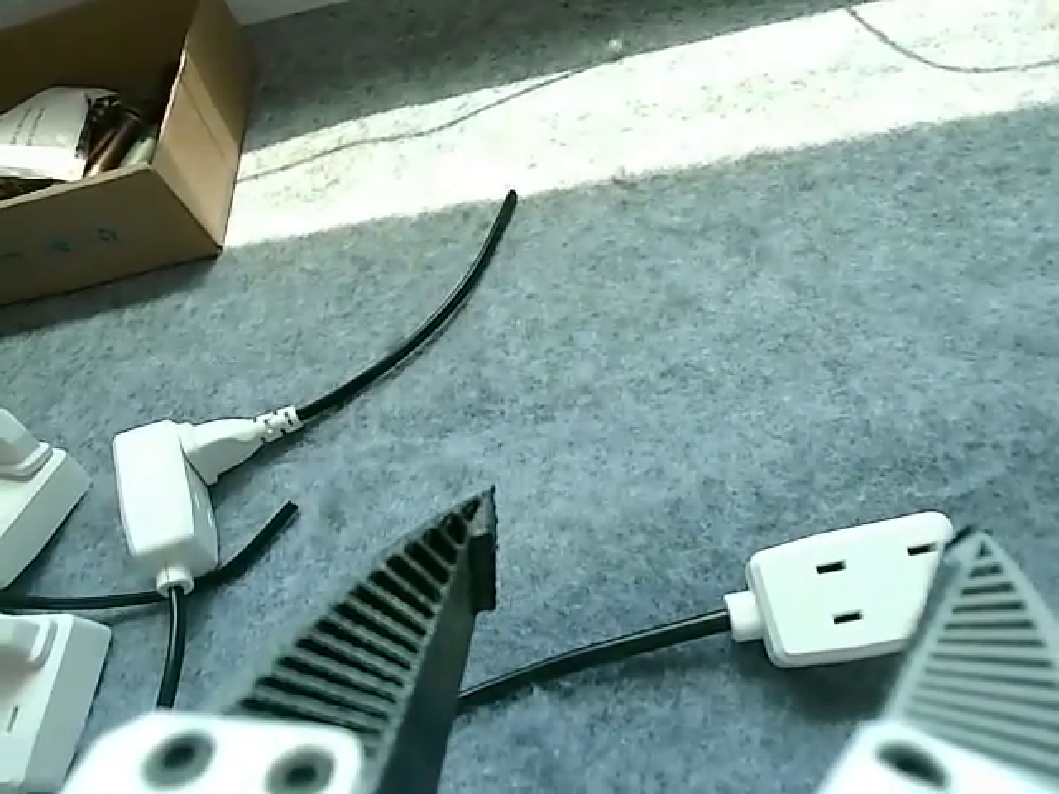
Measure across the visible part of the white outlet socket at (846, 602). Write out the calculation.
Physical size ≈ 3.0 cm
Endpoints: (832, 532), (858, 658)
Size in the image = √((858 - 832)² + (658 - 532)²) = 129 px
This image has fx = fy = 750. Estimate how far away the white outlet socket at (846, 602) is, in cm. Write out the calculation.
Depth = focal length · physical size / size in the image = 750 · 3.0 / 129 = 17.4 cm
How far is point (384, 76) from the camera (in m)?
0.372
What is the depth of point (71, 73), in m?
0.387
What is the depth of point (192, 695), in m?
0.224
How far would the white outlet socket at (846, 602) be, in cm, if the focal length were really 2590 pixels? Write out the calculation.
Depth = focal length · physical size / size in the image = 2590 · 3.0 / 129 = 60.2 cm
